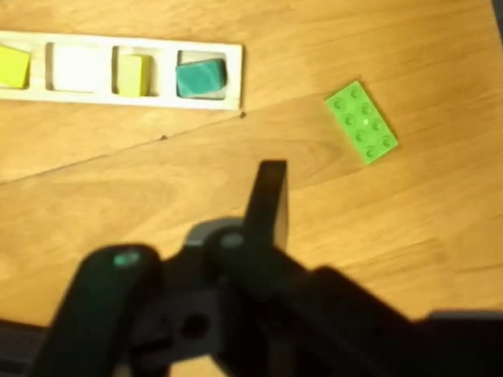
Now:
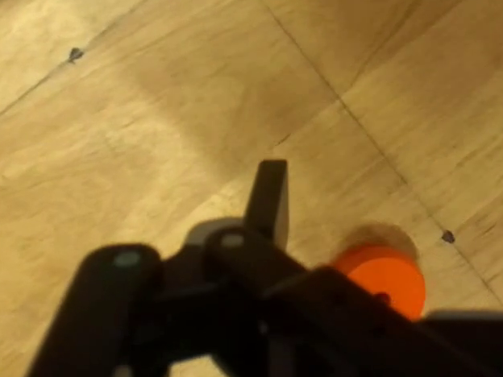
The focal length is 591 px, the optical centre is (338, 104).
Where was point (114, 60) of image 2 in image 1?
[179, 146]
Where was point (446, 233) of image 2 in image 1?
hidden
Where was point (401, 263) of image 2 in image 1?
hidden
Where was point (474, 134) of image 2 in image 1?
[323, 238]
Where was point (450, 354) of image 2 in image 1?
on the gripper
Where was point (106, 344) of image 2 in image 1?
on the gripper
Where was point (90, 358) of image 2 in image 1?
on the gripper
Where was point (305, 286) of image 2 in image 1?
on the gripper
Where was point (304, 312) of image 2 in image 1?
on the gripper
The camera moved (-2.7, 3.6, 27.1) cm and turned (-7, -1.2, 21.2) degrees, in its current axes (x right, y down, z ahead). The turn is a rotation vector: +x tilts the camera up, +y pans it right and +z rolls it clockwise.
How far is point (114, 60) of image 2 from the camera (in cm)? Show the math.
Match in image 1: (179, 146)
Lens distortion: small
With the camera's turn undone = (179, 146) rotated by (7, 1.2, -21.2) degrees = (205, 127)
Shift in x = 205 − 114 = 91 px
Pixels from centre = 205 − 338 = -133 px
Depth = (focal length × move right − pixels from centre × move ahead) ÷ shift = (591 × (-2.7) − (-133) × 27.1) ÷ 91 = (-1595.7 − (-3604.3)) ÷ 91 = 2008.6 ÷ 91 = 22.1 cm
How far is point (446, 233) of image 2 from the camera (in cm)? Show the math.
Match in image 1: hidden, so can't triangulate
Depth by eye ≈ 24.9 cm
